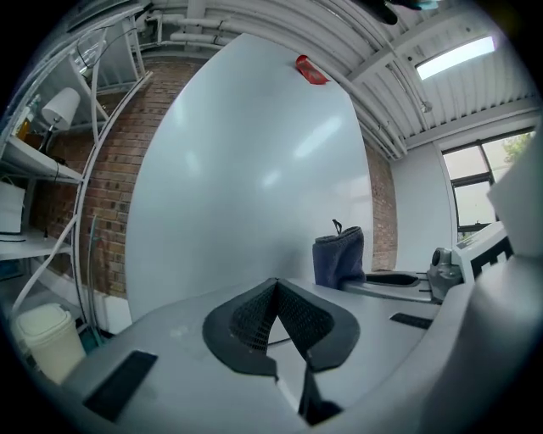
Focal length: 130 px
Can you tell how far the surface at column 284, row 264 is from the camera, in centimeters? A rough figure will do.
18 cm from the camera.
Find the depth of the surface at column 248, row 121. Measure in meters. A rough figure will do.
It's 0.18 m away.
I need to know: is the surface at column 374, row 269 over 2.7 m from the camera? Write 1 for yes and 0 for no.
0
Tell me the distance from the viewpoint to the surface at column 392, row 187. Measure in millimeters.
Depth: 2000 mm.
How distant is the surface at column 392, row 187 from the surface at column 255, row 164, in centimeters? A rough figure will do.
303 cm
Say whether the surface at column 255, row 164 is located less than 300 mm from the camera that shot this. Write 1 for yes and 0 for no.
1
